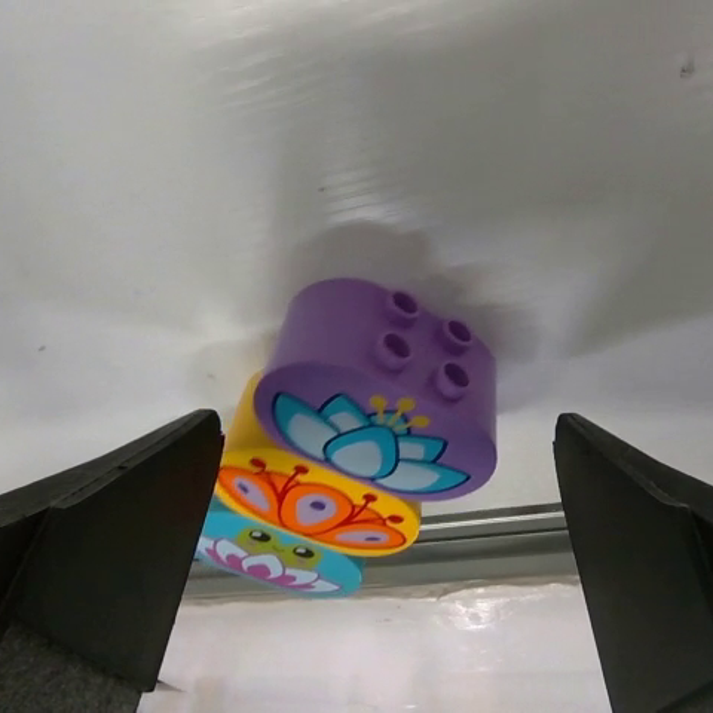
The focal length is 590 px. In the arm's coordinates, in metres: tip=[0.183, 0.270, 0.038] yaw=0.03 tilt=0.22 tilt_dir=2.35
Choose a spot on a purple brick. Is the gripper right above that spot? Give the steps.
Purple brick: at (376, 386)
Going straight down, the gripper lands at: (385, 427)
Error right in the image ≈ 0.001 m
Error up in the image ≈ 0.023 m
Image right, in the arm's axes = (cos(yaw), sin(yaw)) = (cos(0.03), sin(0.03)) = (1.000, 0.030)
Image up, in the arm's axes = (-sin(yaw), cos(yaw)) = (-0.030, 1.000)
Move = error right × image right + error up × image up = 0.001 × (1.000, 0.030) + 0.023 × (-0.030, 1.000) = (0.000, 0.023) m
Goal = tip + move = (0.183, 0.270) + (0.000, 0.023) = (0.183, 0.293) m
Distance to move = √(0.000² + 0.023²) = 0.023 m
Lined up (within 0.02 m)? 0.023 ≥ 0.02, so no
